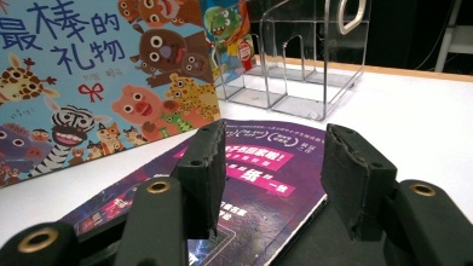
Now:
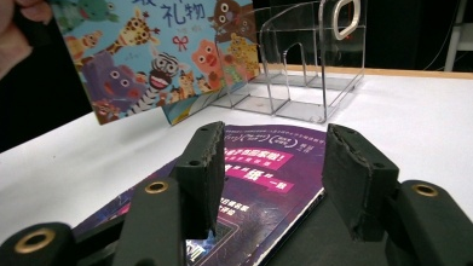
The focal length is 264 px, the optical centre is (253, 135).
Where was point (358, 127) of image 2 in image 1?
[357, 126]
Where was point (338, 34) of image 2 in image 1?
[342, 28]
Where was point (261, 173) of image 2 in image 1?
[260, 174]
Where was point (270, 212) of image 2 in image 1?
[270, 217]
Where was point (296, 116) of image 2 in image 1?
[294, 112]
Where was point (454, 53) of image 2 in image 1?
[445, 55]
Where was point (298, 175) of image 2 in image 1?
[299, 178]
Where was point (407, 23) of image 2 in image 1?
[401, 22]
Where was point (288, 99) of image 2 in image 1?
[285, 94]
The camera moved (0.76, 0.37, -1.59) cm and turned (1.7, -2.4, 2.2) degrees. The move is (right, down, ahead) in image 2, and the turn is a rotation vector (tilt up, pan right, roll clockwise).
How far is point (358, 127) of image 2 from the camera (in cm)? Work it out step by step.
In image 1: (357, 126)
Lens distortion: small
With the camera's turn undone = (357, 126) rotated by (-1.7, 2.4, -2.2) degrees = (370, 129)
Disparity in x = 370 − 358 = 12 px
Pixels from centre = 370 − 253 = 117 px
Depth = (focal length × move right − pixels from centre × move ahead) ÷ disparity = (264 × 0.76 − 117 × (-1.59)) ÷ 12 = (200.64 − (-186.03)) ÷ 12 = 386.67 ÷ 12 = 32.2 cm
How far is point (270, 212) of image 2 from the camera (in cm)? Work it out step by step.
In image 1: (270, 217)
Lens distortion: small
With the camera's turn undone = (270, 217) rotated by (-1.7, 2.4, -2.2) degrees = (285, 225)
Disparity in x = 285 − 270 = 15 px
Pixels from centre = 285 − 253 = 32 px
Depth = (focal length × move right − pixels from centre × move ahead) ÷ disparity = (264 × 0.76 − 32 × (-1.59)) ÷ 15 = (200.64 − (-50.88)) ÷ 15 = 251.52 ÷ 15 = 16.8 cm
